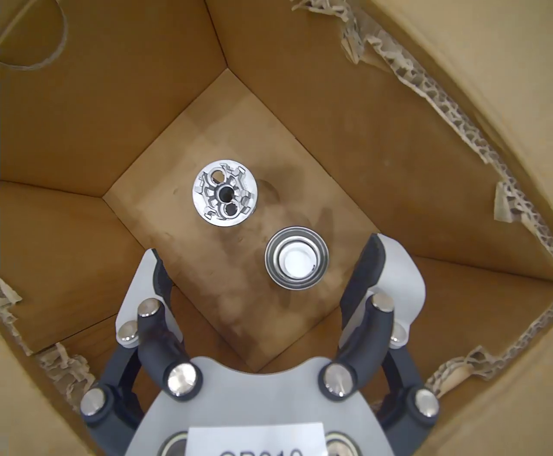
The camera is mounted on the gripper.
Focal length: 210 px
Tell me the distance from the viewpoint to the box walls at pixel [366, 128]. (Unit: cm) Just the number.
12.9
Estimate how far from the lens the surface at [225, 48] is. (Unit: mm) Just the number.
200
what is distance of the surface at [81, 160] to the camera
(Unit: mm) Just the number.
198
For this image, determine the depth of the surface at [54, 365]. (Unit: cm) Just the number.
11.2
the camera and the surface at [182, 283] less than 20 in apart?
yep
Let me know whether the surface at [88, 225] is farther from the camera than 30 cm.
nope
